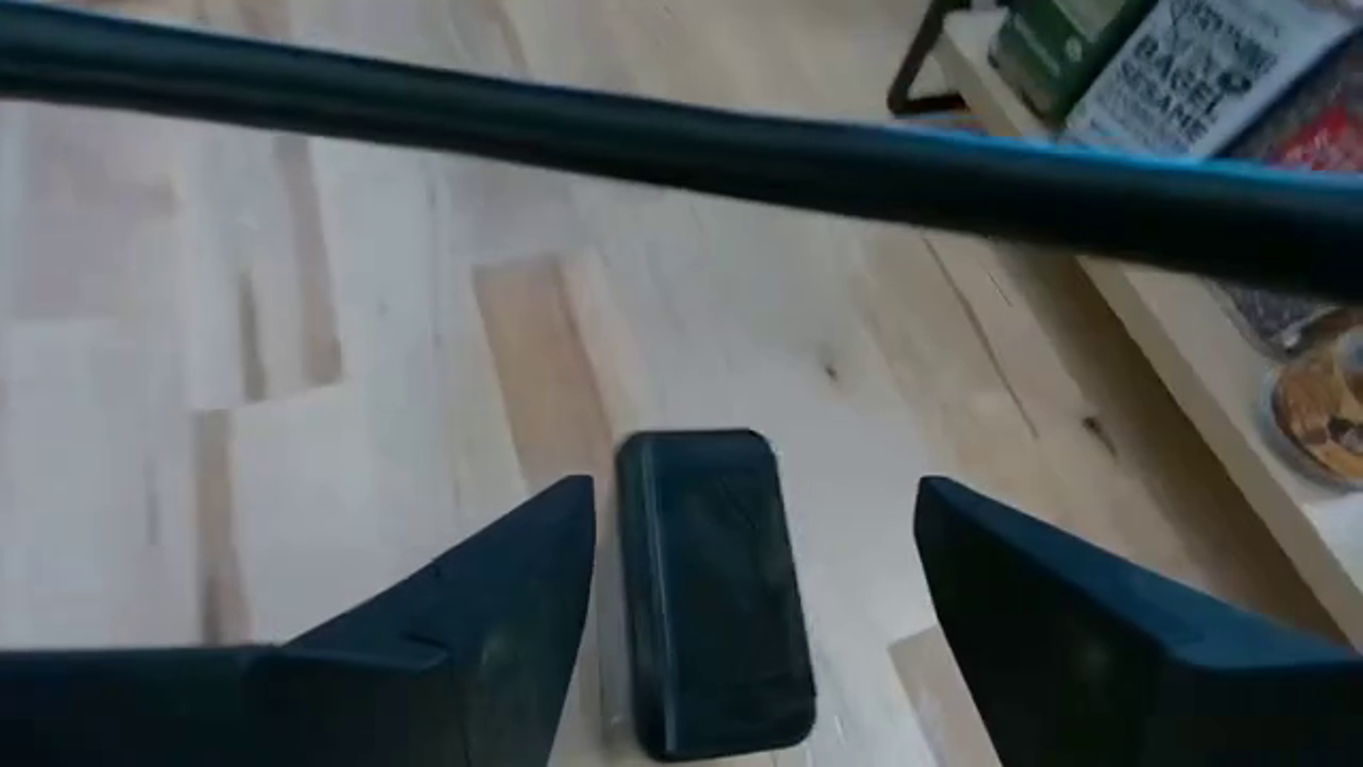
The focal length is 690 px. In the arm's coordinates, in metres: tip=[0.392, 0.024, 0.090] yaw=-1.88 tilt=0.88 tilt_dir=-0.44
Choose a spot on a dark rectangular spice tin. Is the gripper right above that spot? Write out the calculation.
Dark rectangular spice tin: at (714, 586)
Going straight down, the gripper lands at: (735, 538)
Gap right in the picture ~ -0.004 m
Gap up in the picture ~ -0.010 m
Picture right, in the arm's axes = (cos(yaw), sin(yaw)) = (cos(-1.88), sin(-1.88)) = (-0.304, -0.953)
Picture up, in the arm's axes = (-sin(yaw), cos(yaw)) = (0.953, -0.304)
Move = gap right * picture right + gap up * picture up = -0.004 * (-0.304, -0.953) + (-0.010) * (0.953, -0.304) = (-0.008, 0.007) m
Goal = tip + move = (0.392, 0.024) + (-0.008, 0.007) = (0.384, 0.031) m
Distance to move = sqrt((-0.008)**2 + 0.007**2) = 0.011 m
Lined up (within 0.02 m)? 0.011 < 0.02, so yes
